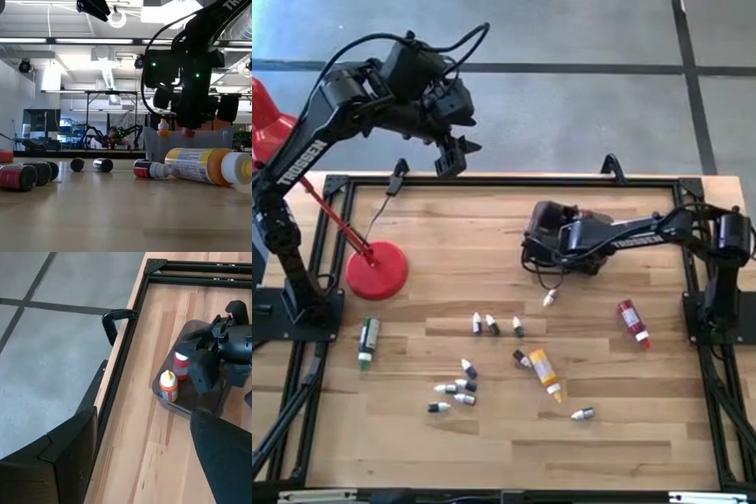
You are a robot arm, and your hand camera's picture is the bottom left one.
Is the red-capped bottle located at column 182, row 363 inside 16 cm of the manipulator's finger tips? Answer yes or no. No
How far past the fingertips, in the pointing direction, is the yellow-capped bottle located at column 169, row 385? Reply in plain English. Something like 31.3 cm.
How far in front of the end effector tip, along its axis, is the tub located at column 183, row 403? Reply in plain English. 33.8 cm along the approach axis.
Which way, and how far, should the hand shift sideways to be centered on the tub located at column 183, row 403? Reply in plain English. Something like 10.6 cm right.
